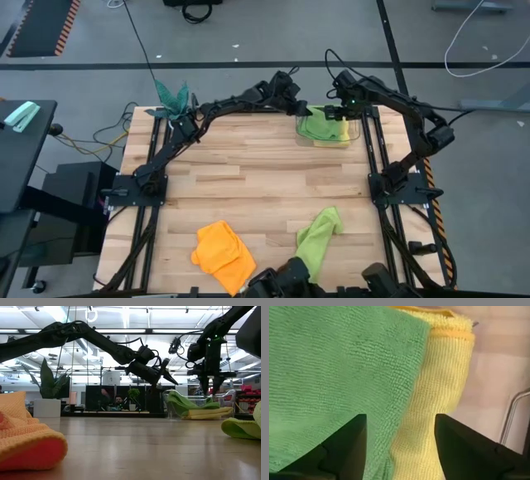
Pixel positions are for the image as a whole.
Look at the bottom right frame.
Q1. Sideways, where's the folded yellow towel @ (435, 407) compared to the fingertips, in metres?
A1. From here, 0.030 metres to the right.

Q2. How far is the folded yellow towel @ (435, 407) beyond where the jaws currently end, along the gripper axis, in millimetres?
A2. About 64 millimetres, forward only.

